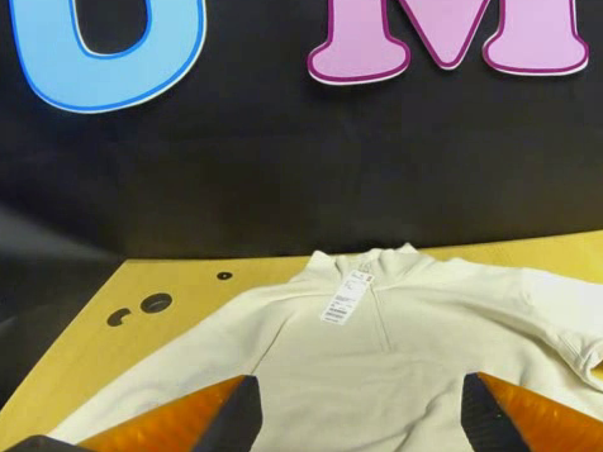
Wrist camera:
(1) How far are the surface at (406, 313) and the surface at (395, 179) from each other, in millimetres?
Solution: 212
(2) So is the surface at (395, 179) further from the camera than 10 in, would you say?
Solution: Yes.
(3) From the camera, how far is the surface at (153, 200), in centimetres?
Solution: 60.3
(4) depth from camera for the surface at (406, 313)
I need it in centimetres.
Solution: 51.9
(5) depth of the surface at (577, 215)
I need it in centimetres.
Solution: 55.6
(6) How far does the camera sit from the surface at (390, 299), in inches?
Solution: 21.7
